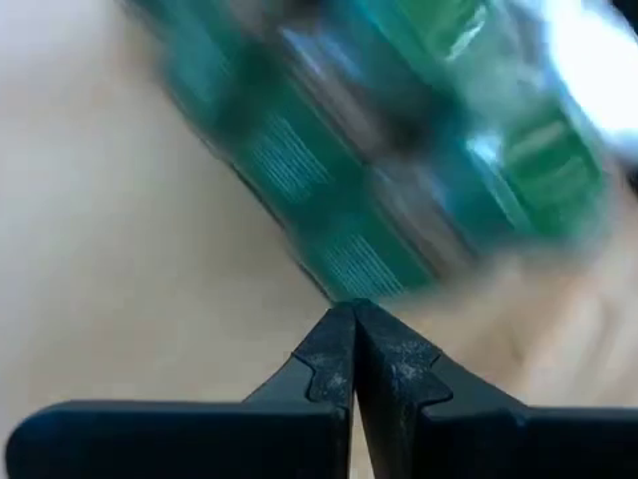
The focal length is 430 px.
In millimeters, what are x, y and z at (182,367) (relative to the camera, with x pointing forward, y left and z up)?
(157, 51, -48)

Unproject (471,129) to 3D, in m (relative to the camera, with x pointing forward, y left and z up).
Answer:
(0.113, -0.040, 0.029)

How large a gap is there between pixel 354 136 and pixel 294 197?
0.131ft

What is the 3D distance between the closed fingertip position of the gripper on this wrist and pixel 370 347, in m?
0.028

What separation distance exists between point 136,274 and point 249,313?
0.046 metres

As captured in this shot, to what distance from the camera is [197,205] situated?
17.4 cm

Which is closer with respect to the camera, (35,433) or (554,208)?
(35,433)

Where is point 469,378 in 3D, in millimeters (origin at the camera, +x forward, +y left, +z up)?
(65, -23, -21)

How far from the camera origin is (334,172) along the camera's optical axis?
0.143 metres

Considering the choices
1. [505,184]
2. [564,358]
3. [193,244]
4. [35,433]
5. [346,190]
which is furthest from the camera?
[564,358]

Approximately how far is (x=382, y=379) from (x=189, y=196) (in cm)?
12.4

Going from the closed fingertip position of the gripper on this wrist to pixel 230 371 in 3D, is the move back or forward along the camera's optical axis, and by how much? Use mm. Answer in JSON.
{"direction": "forward", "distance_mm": 54}

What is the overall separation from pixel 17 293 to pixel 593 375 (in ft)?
1.148

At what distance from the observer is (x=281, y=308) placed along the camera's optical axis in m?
0.178

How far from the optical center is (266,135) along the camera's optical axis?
15.2cm

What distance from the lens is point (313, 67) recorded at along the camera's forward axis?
0.125 meters

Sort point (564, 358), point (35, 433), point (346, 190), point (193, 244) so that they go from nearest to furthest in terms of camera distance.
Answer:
1. point (35, 433)
2. point (346, 190)
3. point (193, 244)
4. point (564, 358)

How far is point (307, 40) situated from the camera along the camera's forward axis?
12.2 centimetres

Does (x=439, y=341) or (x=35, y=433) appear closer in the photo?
(x=35, y=433)

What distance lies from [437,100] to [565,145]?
0.039m

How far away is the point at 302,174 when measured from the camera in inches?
5.95

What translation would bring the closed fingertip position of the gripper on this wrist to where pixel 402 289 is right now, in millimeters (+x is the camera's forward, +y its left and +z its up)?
(47, -23, 2)

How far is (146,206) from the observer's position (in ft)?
0.542

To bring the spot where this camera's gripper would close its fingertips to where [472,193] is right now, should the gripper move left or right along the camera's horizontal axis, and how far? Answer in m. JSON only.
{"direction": "right", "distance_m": 0.035}

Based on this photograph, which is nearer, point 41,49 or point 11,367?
point 11,367

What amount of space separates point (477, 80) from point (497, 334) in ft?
0.693

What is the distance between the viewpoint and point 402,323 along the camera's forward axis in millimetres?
89
